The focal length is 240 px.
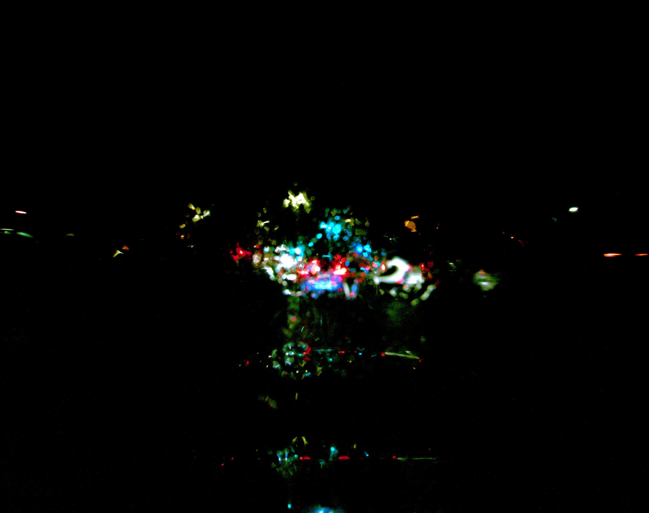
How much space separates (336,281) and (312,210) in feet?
224

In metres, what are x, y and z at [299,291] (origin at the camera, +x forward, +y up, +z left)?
(8.05, -1.19, 0.97)

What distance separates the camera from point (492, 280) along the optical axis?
8283mm

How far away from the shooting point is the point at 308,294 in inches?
317

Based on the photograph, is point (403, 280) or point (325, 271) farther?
point (403, 280)

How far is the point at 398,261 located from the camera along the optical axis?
9.00m

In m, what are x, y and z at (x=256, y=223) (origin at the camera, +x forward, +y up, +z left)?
(6.63, 0.84, 1.99)

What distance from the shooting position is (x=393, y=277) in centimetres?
893

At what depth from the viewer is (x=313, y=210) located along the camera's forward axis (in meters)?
74.5

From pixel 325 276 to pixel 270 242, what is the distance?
2.21 m

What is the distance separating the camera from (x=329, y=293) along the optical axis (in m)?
7.95

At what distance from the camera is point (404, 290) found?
8.88 m

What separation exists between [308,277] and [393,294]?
325 centimetres

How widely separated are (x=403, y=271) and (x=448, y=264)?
161cm

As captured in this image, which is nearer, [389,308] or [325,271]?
[325,271]

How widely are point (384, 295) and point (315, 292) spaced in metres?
2.68

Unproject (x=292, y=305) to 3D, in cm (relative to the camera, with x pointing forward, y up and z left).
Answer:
(756, -156, 115)

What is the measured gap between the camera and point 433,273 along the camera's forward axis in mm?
8919

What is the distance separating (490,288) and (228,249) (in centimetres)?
847

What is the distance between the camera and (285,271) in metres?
22.5
